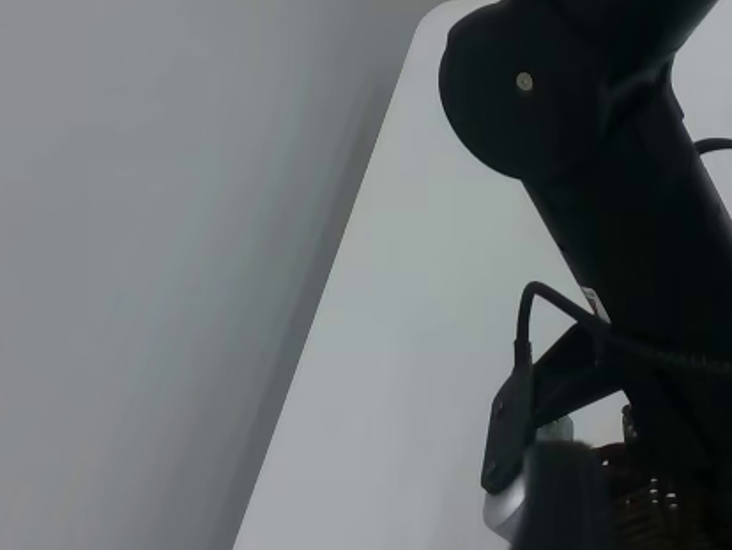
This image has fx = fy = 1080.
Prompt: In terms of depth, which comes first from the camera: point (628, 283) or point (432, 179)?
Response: point (628, 283)

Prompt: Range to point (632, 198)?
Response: 34.3 cm

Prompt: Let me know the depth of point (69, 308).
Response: 74.4 cm

